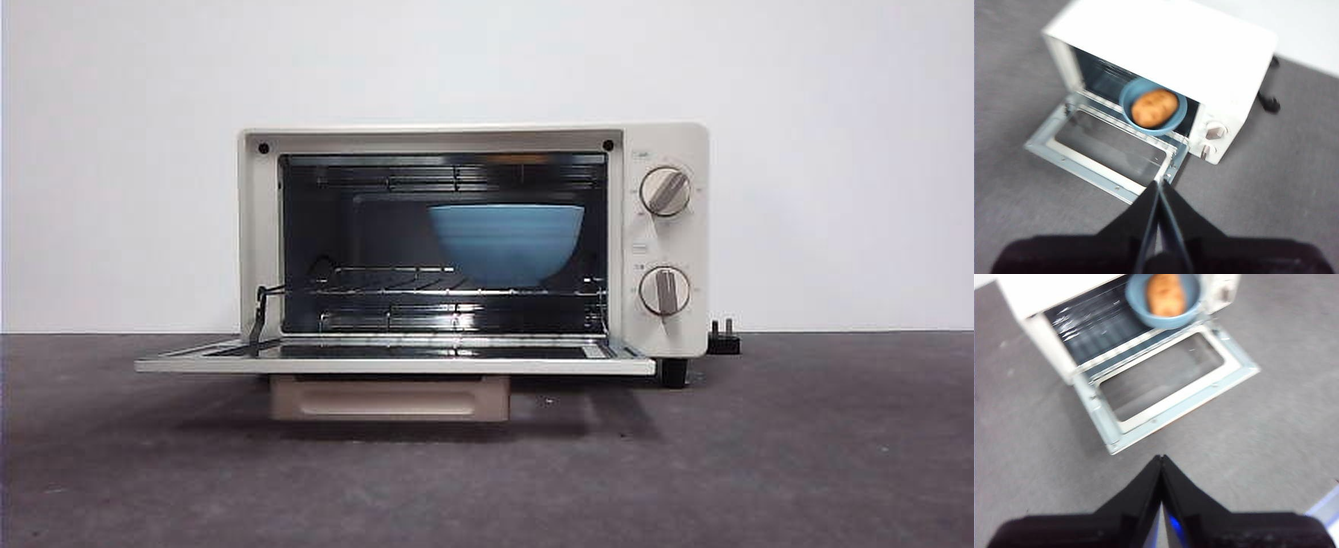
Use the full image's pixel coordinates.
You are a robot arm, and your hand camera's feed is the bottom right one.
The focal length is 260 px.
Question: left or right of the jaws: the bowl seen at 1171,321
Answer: right

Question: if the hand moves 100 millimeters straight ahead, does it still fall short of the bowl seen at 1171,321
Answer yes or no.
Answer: yes

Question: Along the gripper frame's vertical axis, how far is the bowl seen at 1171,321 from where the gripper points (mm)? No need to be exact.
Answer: 59 up

